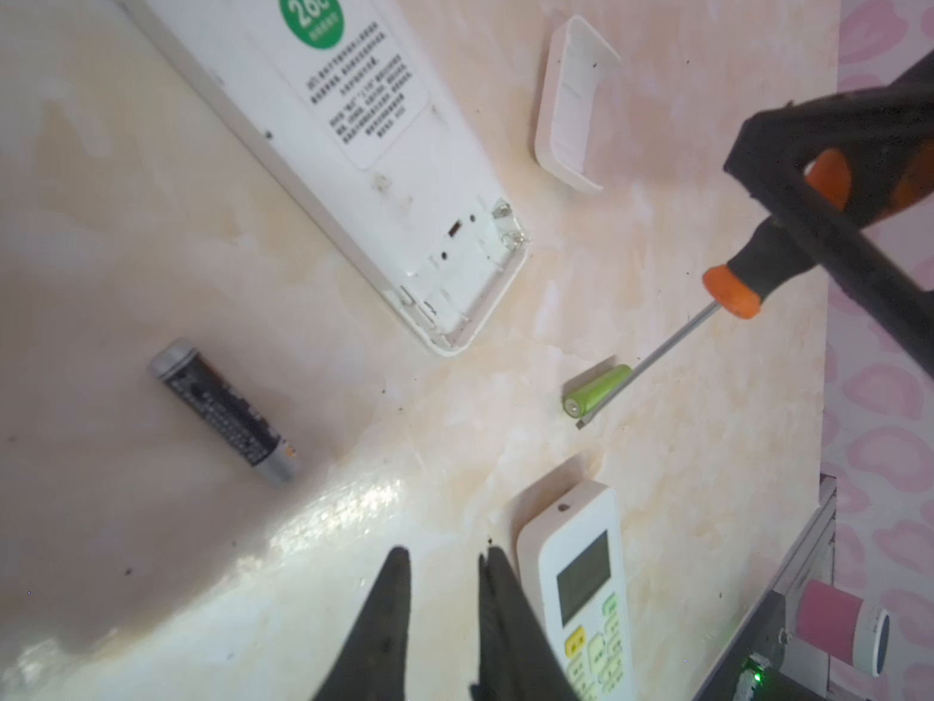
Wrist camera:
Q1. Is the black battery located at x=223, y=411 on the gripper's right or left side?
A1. Left.

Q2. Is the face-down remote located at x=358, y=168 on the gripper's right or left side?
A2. Left.

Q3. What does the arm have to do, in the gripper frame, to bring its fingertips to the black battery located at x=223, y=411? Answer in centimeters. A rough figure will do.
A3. Left 5 cm, up 3 cm, forward 2 cm.

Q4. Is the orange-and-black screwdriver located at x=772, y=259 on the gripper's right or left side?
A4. Right.

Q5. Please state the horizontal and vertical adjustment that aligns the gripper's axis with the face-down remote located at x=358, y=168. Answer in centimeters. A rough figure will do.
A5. Left 2 cm, up 8 cm.

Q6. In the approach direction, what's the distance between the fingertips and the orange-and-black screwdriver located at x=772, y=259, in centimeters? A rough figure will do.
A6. 6 cm.

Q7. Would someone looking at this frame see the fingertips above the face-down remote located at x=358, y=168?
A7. No.

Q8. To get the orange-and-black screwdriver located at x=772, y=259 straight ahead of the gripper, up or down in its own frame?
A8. Up.

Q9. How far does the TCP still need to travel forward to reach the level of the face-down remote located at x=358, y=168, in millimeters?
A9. 48 mm.

